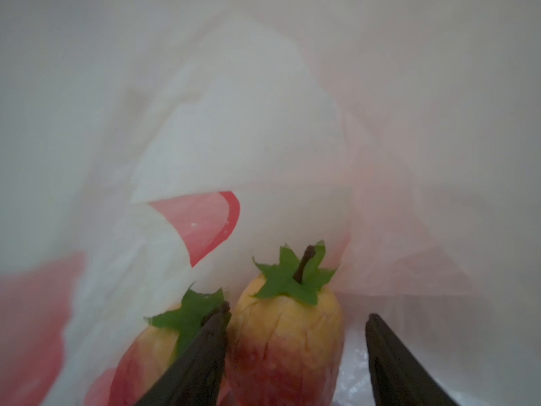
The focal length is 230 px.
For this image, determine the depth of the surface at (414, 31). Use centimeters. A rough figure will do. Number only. 13
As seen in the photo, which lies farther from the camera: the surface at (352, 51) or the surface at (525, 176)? surface at (352, 51)
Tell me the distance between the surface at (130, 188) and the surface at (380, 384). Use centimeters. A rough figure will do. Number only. 21
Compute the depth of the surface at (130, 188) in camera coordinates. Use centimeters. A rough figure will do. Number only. 20
